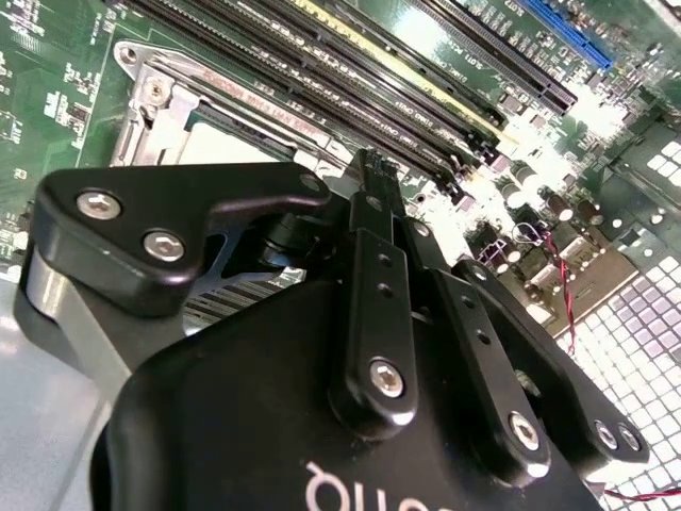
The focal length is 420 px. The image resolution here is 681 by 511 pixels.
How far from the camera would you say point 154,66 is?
5.78 inches

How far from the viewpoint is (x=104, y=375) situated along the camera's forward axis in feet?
0.23

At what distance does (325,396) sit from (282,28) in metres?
0.13

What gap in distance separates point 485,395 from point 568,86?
142mm

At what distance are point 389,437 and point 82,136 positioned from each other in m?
0.16

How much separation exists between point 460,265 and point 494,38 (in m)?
0.08

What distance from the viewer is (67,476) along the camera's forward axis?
154 mm

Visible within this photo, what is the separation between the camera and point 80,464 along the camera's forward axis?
158mm

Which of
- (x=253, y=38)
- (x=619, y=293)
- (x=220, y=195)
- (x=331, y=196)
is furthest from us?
(x=619, y=293)

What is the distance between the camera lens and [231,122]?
161mm

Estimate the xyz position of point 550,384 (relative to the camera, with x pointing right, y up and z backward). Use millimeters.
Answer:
(51, -31, -101)

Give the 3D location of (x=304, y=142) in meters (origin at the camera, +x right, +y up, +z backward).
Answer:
(-0.013, 0.045, -0.169)

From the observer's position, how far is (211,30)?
142mm

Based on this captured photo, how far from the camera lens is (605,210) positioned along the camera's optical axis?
196mm

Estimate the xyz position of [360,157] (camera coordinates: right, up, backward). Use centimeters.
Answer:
(0.8, 3.6, -15.7)

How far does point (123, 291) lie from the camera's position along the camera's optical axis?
0.234ft

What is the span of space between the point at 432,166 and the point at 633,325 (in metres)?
0.10

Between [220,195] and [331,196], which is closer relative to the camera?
[220,195]

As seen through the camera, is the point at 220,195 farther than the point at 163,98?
No

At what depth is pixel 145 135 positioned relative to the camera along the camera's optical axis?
0.521 ft

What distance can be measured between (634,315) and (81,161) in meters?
0.24

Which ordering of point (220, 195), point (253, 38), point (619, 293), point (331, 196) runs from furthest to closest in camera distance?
point (619, 293), point (253, 38), point (331, 196), point (220, 195)

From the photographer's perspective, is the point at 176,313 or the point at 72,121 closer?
the point at 176,313
